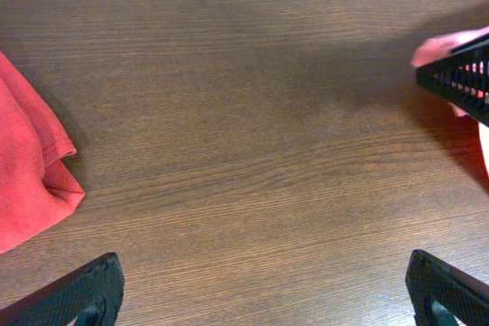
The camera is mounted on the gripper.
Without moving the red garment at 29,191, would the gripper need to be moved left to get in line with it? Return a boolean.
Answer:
True
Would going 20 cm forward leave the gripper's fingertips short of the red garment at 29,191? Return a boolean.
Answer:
False
